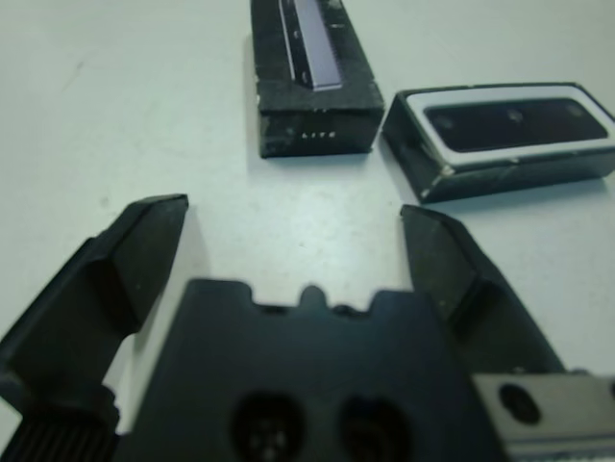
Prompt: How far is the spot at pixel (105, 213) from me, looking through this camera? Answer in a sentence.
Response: It's roughly 12.7 cm from the lens.

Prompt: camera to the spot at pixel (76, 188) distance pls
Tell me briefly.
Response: Approximately 13.3 cm.

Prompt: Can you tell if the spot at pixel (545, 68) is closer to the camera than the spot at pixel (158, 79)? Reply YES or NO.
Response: NO.

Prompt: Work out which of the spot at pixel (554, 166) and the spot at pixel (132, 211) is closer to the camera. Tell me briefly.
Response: Should be the spot at pixel (132, 211).

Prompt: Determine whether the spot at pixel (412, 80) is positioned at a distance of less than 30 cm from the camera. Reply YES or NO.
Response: YES.

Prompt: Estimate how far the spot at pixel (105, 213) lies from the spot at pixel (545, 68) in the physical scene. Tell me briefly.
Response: 29.6 cm or so.

